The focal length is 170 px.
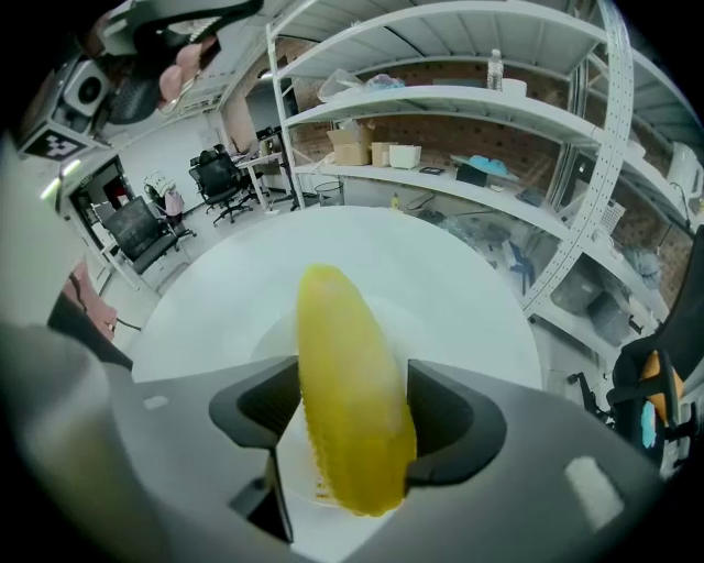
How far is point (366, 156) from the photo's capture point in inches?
35.40

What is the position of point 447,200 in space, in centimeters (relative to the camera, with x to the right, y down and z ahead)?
(71.0, -59.3, 109.6)

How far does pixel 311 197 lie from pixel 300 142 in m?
0.79

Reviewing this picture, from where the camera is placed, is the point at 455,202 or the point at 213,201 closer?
the point at 455,202

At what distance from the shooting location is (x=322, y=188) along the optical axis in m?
1.24

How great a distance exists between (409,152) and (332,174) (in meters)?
0.55

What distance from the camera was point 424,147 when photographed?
103.1 centimetres

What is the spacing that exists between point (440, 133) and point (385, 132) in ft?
1.37

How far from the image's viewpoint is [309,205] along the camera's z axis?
6.391 ft

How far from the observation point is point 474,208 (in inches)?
38.67

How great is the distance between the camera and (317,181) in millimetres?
2000

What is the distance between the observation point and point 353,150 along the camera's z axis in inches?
33.93

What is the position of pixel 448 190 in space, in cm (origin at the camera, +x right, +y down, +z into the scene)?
(42.8, -39.8, 64.1)

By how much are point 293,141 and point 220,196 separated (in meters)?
1.30

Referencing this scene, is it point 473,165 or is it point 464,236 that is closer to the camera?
point 473,165

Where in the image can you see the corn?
(343, 362)

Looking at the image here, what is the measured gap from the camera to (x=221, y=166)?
5.888ft
